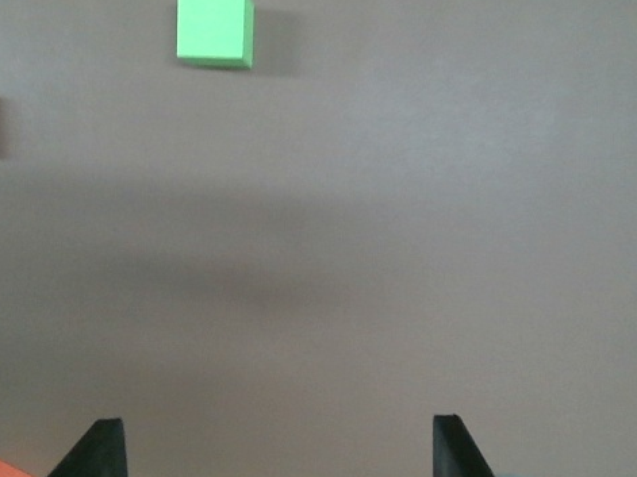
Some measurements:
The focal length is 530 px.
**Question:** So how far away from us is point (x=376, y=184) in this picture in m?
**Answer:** I'd say 0.530 m.

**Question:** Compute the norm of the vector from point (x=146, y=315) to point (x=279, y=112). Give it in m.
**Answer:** Looks like 0.260 m.

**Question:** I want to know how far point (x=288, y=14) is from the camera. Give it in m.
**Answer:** Somewhere near 0.509 m.

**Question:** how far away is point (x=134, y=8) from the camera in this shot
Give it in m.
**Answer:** It's 0.517 m away.

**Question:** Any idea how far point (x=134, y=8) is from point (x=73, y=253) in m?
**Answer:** Approximately 0.263 m.

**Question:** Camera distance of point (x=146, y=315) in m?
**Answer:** Point (x=146, y=315) sits about 0.567 m away.

